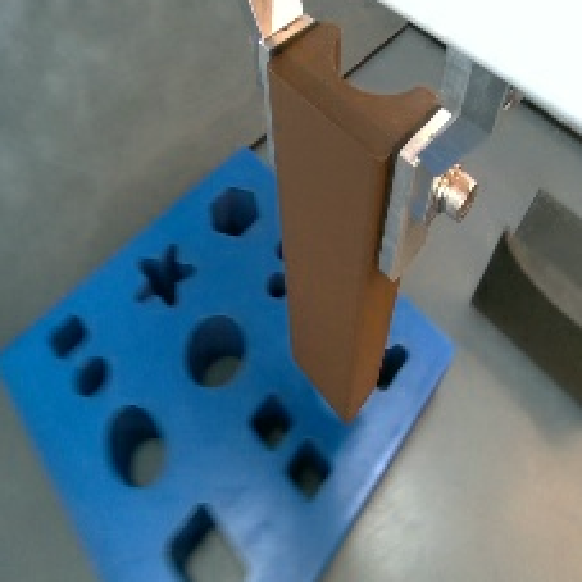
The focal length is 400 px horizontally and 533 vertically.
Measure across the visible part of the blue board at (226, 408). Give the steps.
True span ≈ 22.3 cm
Opposite edges: (104, 265), (339, 539)
Span in pixels = √((339 - 104)² + (539 - 265)²) = 361 px
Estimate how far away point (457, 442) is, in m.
0.300
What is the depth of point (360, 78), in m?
0.496
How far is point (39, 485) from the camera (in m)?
0.280
